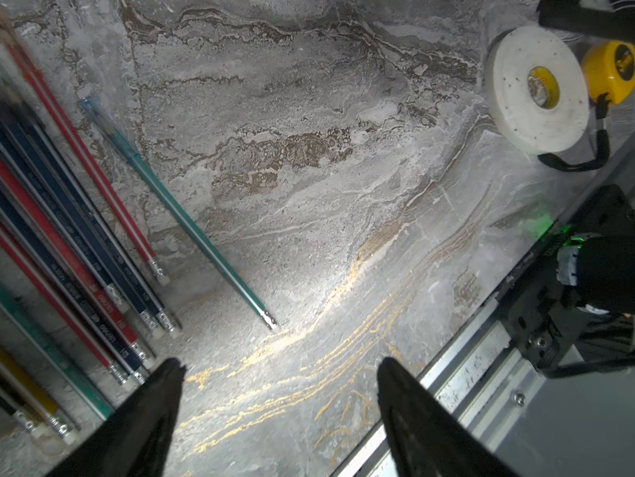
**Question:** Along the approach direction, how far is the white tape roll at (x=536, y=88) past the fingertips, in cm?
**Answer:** 23.8 cm in the pointing direction.

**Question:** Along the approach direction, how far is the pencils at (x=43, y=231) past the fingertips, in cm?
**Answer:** 8.3 cm in the pointing direction.

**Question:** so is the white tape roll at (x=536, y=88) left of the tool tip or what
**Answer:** nope

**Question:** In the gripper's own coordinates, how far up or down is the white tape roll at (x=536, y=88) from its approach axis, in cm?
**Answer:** You'd move 8.3 cm up.

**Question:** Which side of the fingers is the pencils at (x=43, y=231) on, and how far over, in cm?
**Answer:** Estimate: 14.8 cm left.

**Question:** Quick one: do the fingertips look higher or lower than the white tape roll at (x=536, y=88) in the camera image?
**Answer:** The fingertips are lower in the camera image.

